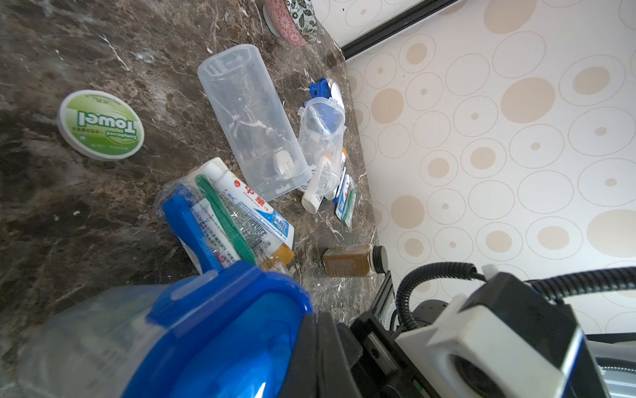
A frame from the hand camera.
the toothpaste tube @ <230, 187> left or right of hand = left
lateral and vertical fingertip move to the bowl @ <290, 17> (cm; count right and down as positive) = -4, -16
the bowl @ <290, 17> depth (cm) = 33
axial distance tip to the toothpaste tube @ <230, 187> (cm) = 11
Vertical direction from the gripper's centerline to the toothpaste tube @ <230, 187> in wrist view = up
